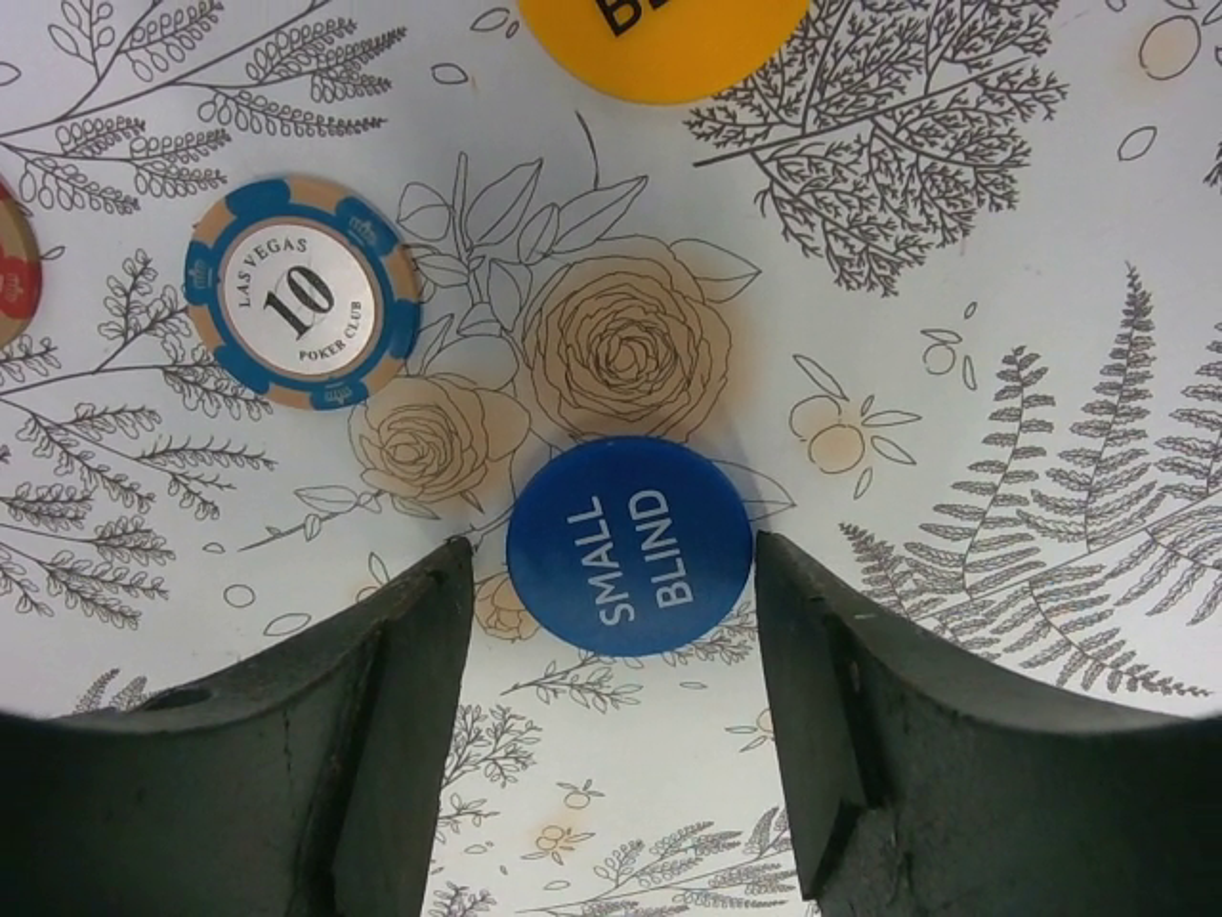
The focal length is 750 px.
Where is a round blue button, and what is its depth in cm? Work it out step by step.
Pixel: (631, 533)
Endpoints: (508, 547), (751, 547)
Size in pixels = 751 - 508 = 243 px
True size ≈ 4.6 cm
Distance from the camera = focal length * true size / size in pixels = 750 * 4.6 / 243 = 14.2 cm
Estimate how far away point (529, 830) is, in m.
0.18
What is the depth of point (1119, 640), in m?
0.16
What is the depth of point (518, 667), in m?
0.16
